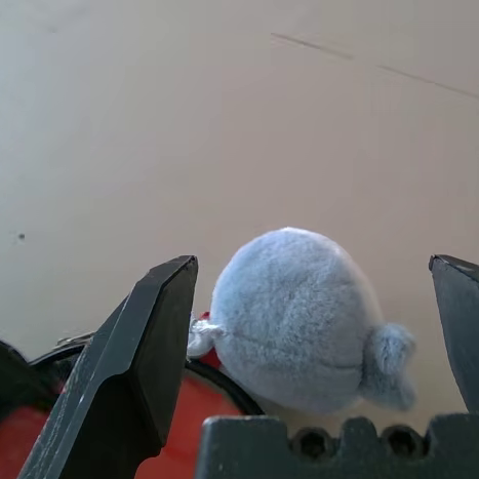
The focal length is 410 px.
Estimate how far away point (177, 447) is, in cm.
19.9
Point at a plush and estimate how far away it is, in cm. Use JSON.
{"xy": [297, 330], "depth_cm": 18.9}
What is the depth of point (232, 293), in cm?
20.6
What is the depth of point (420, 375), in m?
0.23
